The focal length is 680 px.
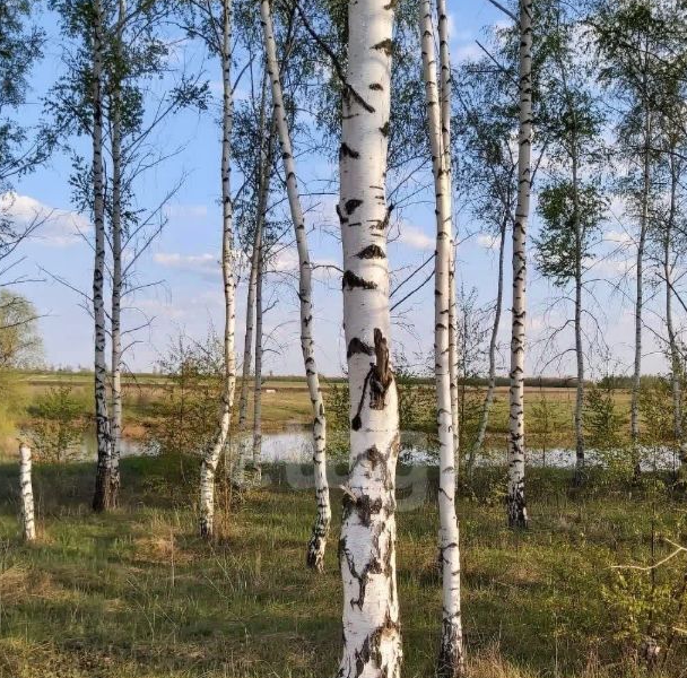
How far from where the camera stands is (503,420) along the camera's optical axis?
23.8 meters

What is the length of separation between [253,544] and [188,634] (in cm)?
316

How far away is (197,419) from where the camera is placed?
12.9 meters

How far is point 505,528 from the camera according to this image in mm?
9533

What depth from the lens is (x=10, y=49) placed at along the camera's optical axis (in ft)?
41.7

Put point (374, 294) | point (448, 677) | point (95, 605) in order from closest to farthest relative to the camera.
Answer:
point (374, 294), point (448, 677), point (95, 605)

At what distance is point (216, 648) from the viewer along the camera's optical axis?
558 cm

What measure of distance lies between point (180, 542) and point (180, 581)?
5.66 feet

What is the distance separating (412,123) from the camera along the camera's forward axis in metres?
13.4

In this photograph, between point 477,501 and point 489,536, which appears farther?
point 477,501

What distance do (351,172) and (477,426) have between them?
1300cm

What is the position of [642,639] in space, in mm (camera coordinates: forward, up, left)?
(4898, -2136, -2130)

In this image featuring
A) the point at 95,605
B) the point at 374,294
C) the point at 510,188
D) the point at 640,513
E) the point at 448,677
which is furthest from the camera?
the point at 510,188

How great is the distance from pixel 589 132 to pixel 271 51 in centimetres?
917

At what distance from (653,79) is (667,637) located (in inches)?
416

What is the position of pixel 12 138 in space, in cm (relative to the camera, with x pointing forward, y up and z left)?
(1293, 386, 637)

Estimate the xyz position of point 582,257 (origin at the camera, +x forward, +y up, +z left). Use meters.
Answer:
(14.42, 1.75, -5.10)

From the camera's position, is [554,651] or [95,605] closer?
[554,651]

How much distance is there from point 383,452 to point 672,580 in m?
3.28

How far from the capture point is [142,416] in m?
14.7

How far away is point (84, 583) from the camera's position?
7.26 m

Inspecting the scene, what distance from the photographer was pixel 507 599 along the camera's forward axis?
6.72 meters

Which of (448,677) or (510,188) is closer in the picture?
(448,677)
